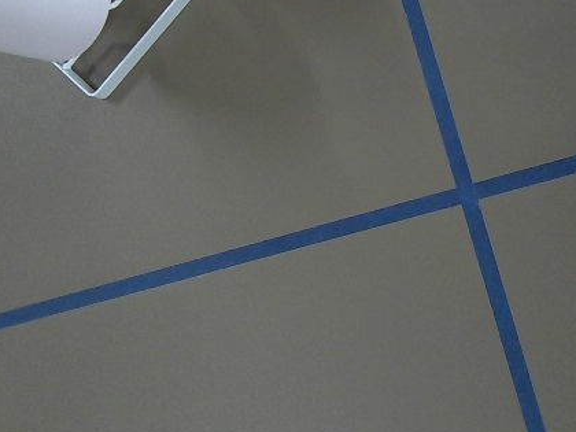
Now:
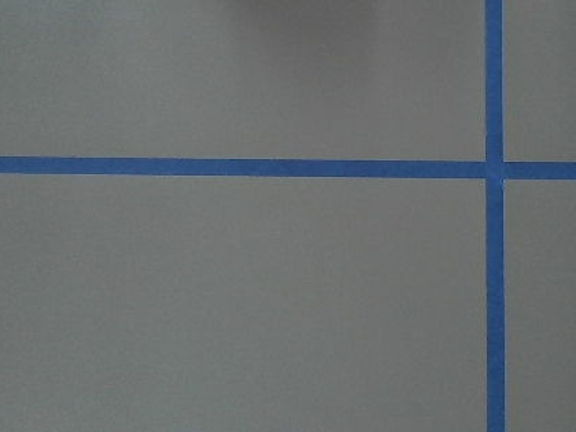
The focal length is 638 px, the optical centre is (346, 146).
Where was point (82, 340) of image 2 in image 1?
out of view
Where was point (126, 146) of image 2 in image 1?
[129, 265]
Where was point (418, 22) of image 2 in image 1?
[357, 75]
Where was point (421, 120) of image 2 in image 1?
[386, 165]
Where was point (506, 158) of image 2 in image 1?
[475, 179]
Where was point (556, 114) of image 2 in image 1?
[510, 124]
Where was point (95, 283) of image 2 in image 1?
[137, 397]
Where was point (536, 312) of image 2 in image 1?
[546, 316]
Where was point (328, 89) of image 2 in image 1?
[293, 162]
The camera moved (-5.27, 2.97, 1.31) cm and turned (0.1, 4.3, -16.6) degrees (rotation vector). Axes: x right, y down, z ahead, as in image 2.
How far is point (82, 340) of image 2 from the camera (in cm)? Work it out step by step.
Match in image 1: out of view, so can't triangulate
Depth ≈ 37.1 cm
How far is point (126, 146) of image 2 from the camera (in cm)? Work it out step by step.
Match in image 1: (129, 265)
Lens distortion: small
Corrected for the turn = (129, 265) rotated by (-0.1, -4.3, 16.6) degrees = (48, 194)
Disparity in x = 48 − 126 = -78 px
Pixels from centre = 48 − 346 = -298 px
Depth = (focal length × move right − pixels from centre × move ahead) ÷ disparity = (638 × (-5.27) − (-298) × 1.31) ÷ (-78) = (-3362.26 − (-390.38)) ÷ (-78) = -2971.88 ÷ (-78) = 38.1 cm
